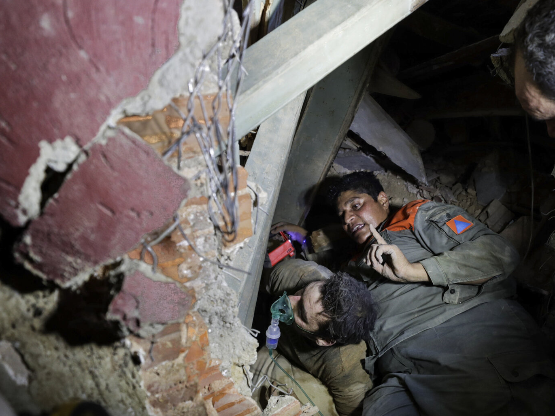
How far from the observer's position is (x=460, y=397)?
8.21ft

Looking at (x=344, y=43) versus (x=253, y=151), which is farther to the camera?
(x=253, y=151)

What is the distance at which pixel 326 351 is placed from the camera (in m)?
2.97

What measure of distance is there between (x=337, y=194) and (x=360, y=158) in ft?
2.08

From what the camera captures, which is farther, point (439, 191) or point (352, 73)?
point (439, 191)

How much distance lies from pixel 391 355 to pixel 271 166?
1.51 meters

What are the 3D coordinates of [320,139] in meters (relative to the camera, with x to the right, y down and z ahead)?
(0.31, -0.47, 3.43)

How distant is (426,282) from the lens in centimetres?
297

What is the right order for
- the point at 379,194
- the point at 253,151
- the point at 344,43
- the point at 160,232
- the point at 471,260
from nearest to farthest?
the point at 160,232, the point at 344,43, the point at 253,151, the point at 471,260, the point at 379,194

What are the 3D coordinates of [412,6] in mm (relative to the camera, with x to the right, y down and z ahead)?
(497, -730, 1809)

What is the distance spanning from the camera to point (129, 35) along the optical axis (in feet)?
3.69

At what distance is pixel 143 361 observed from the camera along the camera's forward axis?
1377mm

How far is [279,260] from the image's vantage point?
3.33m

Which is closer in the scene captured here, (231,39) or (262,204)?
(231,39)

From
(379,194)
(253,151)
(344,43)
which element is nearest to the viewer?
(344,43)

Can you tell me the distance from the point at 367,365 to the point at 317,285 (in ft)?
2.16

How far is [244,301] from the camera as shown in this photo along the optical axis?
7.22ft

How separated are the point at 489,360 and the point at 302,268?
127cm

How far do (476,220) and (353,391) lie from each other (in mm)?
1430

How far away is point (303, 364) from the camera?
3038 mm

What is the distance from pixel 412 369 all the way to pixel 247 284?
132 centimetres

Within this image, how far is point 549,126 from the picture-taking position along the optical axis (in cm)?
175

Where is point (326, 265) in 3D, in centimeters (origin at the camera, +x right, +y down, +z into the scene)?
(41, 48, 392)
